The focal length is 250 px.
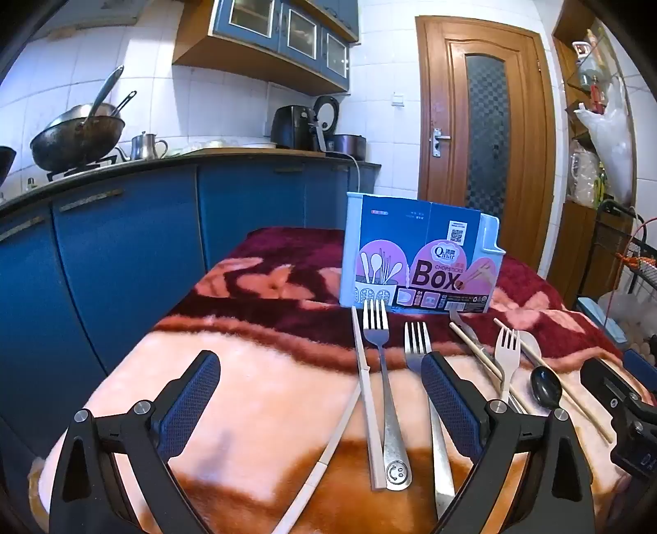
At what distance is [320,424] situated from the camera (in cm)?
13.8

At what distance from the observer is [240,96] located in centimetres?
104.5

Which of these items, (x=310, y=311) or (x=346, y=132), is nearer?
(x=310, y=311)

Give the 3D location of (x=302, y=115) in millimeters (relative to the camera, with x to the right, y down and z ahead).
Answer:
(-104, -816, 1059)

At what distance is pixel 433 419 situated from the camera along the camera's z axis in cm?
13.5

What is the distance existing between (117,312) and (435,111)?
67.82 inches

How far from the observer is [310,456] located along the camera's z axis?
0.12m

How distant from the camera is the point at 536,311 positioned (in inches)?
9.57

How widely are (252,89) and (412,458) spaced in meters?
1.59

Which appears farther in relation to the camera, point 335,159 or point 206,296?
point 335,159

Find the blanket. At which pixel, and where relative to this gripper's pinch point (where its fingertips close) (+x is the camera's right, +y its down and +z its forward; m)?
(255,390), offset (-0.047, 0.042, 0.030)

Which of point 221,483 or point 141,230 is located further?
point 141,230

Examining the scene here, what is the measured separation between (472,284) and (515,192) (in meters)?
1.38

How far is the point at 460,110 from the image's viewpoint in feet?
3.50

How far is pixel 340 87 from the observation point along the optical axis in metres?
1.28

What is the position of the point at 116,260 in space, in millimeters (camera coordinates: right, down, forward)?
(-454, -45, 418)

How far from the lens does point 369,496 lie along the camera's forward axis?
0.09 metres

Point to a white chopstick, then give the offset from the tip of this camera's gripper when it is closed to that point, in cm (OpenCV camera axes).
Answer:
(366, 394), offset (2.9, 4.0, 2.3)

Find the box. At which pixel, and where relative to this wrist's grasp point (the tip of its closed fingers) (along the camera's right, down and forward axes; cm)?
(419,263), offset (9.4, -5.2, 10.4)

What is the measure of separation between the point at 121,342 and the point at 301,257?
498mm
